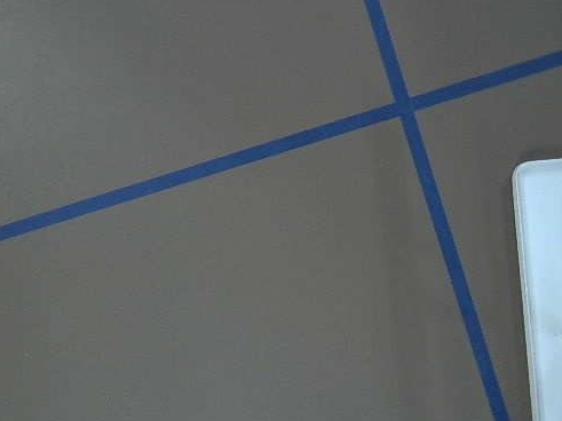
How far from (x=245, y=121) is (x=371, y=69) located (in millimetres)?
95

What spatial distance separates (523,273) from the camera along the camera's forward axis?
1.151 feet

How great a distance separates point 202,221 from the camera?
1.239ft

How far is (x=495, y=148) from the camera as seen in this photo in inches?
14.05

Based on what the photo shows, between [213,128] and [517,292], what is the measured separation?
0.781 ft

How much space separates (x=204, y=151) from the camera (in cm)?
37.7

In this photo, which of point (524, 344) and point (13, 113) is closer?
point (524, 344)

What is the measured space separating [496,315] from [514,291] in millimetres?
21

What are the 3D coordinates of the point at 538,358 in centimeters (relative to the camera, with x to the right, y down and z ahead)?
(17.4, 10.0, 35.2)

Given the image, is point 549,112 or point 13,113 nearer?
point 549,112

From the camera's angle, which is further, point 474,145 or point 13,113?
point 13,113

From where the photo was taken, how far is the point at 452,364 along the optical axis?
0.360m

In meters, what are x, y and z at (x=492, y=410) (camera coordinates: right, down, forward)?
(0.144, 0.136, 0.357)

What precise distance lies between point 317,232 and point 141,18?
19.6 centimetres

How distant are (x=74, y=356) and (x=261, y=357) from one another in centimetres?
13.3

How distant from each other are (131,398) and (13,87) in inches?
9.37

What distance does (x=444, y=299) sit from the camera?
360 millimetres

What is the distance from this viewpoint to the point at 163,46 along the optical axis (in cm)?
38.0

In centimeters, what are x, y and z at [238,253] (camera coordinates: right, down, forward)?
(-3.0, 3.0, 37.5)

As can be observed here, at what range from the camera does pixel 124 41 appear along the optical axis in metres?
0.383

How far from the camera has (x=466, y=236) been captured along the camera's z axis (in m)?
0.359
